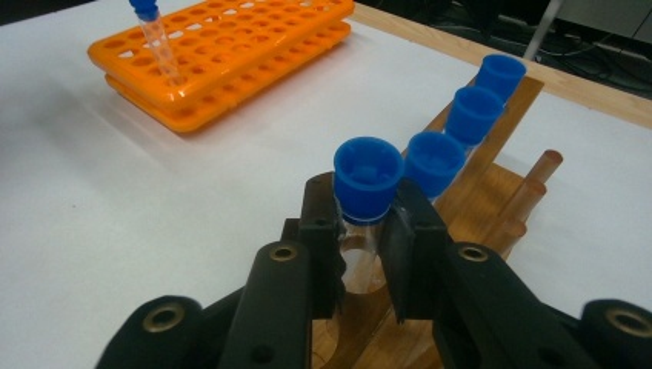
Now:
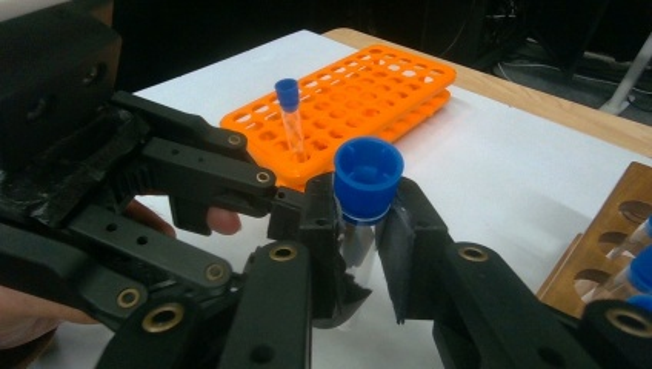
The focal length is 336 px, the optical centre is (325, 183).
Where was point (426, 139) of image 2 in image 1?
[325, 72]
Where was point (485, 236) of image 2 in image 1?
hidden
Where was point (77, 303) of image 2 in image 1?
moved
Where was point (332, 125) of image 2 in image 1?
[215, 50]
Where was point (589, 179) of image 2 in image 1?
hidden
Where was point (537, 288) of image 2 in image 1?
hidden
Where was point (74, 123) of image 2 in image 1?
out of view
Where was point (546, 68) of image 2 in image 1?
[469, 30]
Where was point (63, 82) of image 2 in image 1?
out of view
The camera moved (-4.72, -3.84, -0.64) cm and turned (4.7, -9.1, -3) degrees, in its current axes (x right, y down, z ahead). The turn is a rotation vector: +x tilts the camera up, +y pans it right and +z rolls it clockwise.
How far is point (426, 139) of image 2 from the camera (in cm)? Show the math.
Same point in image 1: (325, 72)
Lens distortion: small
With the camera's turn undone = (325, 72) rotated by (-4.7, 9.1, 3) degrees = (383, 102)
Disparity in x = 383 - 426 = -43 px
Pixels from centre = 383 - 325 = 58 px
Depth = (focal length × move right - pixels from centre × move ahead) / disparity = (336 × (-4.72) - 58 × (-0.64)) / (-43) = (-1585.92 - (-37.12)) / (-43) = -1548.8 / (-43) = 36.0 cm
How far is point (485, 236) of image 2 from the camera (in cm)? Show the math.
Same point in image 1: hidden, so can't triangulate
Estimated depth ≈ 26.9 cm
